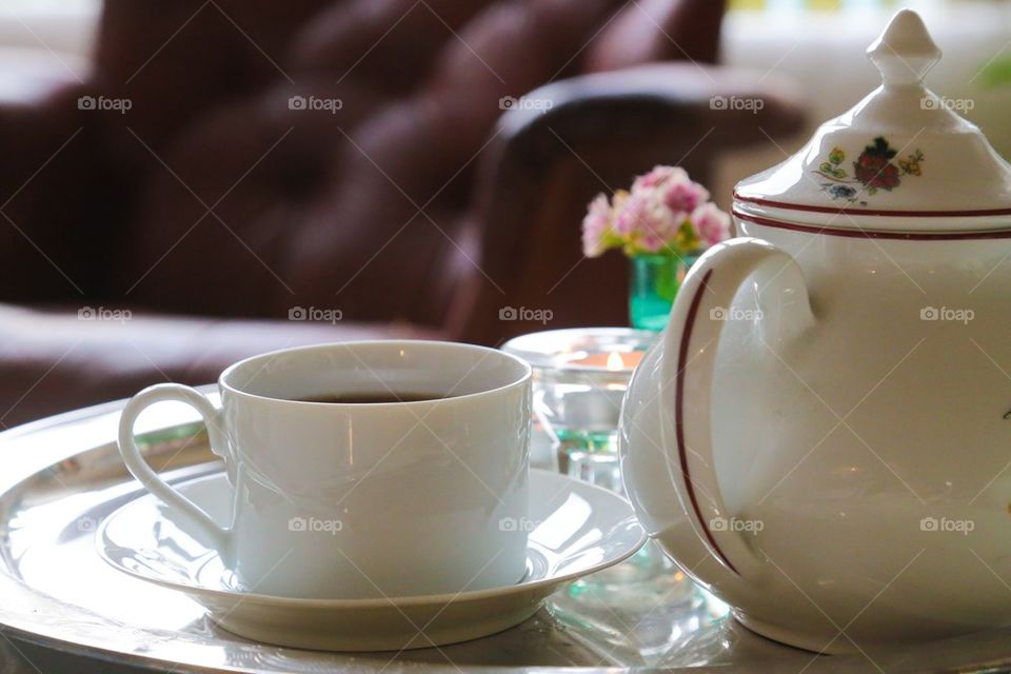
> Estimate the distance between the camera and the green glass vase at x=655, y=288.
a) 31.3 inches
b) 64.0 inches
a)
> Estimate the distance between the camera and the white teacup at x=362, y=468.
a) 18.5 inches
b) 9.1 inches
a)
> Estimate the distance between the camera and pixel x=20, y=460.
a) 24.7 inches
b) 38.8 inches
a)
> Estimate the distance between the camera and pixel x=354, y=454.
a) 33.7 inches
b) 18.5 inches
b)
